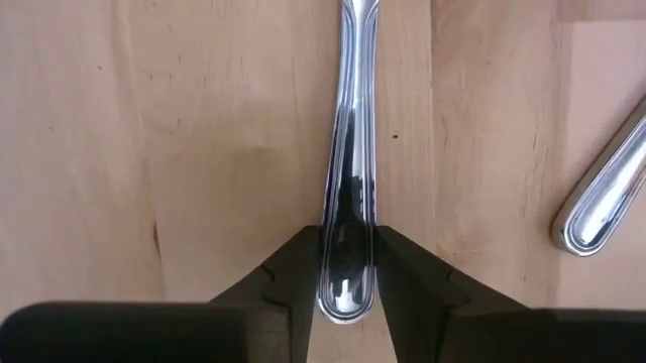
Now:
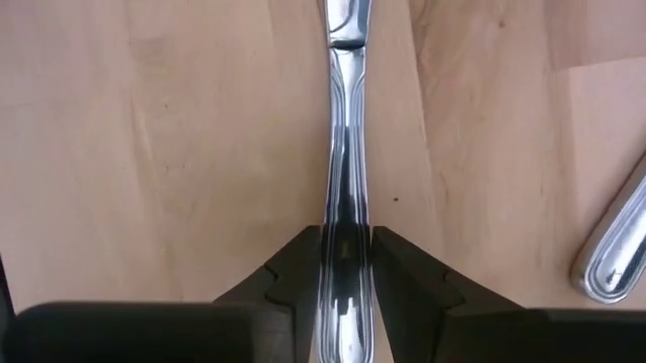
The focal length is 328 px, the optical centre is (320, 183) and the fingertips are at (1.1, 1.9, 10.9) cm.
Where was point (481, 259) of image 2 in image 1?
[472, 208]
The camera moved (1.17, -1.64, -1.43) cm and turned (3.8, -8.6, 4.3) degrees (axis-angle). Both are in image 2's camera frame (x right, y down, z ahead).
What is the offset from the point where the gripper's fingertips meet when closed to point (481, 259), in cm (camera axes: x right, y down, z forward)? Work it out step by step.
Match in image 1: (472, 208)
Lens distortion: small
Without the rotation = (472, 208) rotated by (-3.8, 8.6, -4.3) degrees = (541, 219)
Disparity in x = 541 - 481 = 60 px
Pixels from centre = 541 - 320 = 221 px
Depth = (focal length × move right - pixels from centre × move ahead) / disparity = (328 × 1.17 - 221 × (-1.43)) / 60 = (383.76 - (-316.03)) / 60 = 699.79 / 60 = 11.7 cm
Right of the camera = (x - centre x) × depth / focal length = (481 - 320) × 11.7 / 328 = 5.7 cm
Down from the camera = (y - centre y) × depth / focal length = (259 - 183) × 11.7 / 328 = 2.7 cm
Offset = (right, down, depth) - fingertips = (5.7, 2.7, 11.7) - (1.1, 1.9, 10.9) = (4.6, 0.8, 0.8) cm
If I closed now, would that point be between the fingertips? maybe
